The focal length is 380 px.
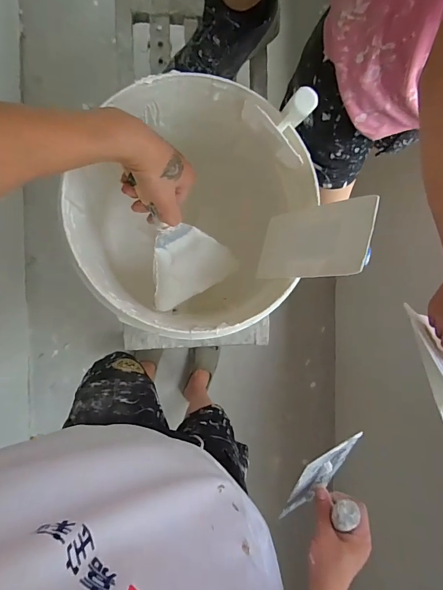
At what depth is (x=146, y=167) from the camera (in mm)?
394

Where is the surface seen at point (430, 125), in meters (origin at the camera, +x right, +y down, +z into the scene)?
(0.222, -0.181, 0.404)

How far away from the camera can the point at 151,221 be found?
487 millimetres

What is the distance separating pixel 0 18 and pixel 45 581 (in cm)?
158.4

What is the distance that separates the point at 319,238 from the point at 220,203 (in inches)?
12.49

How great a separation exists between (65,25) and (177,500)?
1.65m

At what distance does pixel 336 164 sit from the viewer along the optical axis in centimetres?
70.1

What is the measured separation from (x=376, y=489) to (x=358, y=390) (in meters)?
0.31

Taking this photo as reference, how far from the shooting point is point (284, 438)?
147.7 centimetres

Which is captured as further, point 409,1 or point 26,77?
point 26,77

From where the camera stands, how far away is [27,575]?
0.553 feet

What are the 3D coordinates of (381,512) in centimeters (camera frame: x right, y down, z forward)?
(51.2, 69.8, 121.9)

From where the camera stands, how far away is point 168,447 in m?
0.39

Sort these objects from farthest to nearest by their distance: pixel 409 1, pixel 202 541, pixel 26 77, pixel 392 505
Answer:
pixel 26 77, pixel 392 505, pixel 409 1, pixel 202 541

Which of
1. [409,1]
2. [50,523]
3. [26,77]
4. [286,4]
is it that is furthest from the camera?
[286,4]

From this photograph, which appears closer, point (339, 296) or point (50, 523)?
point (50, 523)

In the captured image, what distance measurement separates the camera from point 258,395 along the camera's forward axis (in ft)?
4.88

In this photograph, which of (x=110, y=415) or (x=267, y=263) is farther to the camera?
(x=110, y=415)

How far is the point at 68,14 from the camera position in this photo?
1.37 m

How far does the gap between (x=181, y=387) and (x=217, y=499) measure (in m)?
1.06

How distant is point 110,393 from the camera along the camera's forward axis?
28.53 inches

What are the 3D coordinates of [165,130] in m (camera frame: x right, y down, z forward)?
(-0.078, -0.228, 0.527)

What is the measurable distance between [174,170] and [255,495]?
1354 mm
